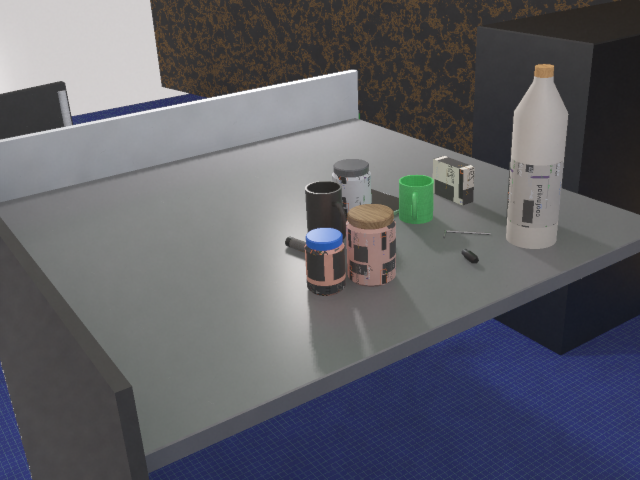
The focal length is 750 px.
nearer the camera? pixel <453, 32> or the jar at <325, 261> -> It looks like the jar at <325, 261> is nearer.
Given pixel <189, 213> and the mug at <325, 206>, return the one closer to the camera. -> The nearer one is the mug at <325, 206>.
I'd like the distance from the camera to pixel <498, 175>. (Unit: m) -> Somewhere near 1.66 metres.
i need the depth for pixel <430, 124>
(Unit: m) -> The camera is 4.33 metres from pixel <430, 124>.
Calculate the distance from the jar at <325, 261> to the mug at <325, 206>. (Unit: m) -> Around 0.17 metres.
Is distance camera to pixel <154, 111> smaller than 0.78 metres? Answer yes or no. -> no
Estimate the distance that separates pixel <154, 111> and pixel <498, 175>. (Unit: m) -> Best guess: 0.81 metres.
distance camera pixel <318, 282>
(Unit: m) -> The depth is 1.19 metres.
